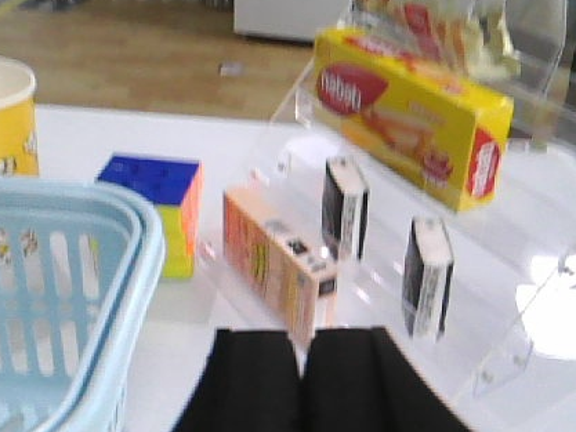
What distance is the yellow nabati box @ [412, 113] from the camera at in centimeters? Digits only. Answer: 51.5
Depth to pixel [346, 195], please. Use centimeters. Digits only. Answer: 52.6
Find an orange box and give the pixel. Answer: [278, 260]
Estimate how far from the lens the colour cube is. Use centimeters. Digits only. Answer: 61.8
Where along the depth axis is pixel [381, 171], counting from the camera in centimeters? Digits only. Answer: 57.3
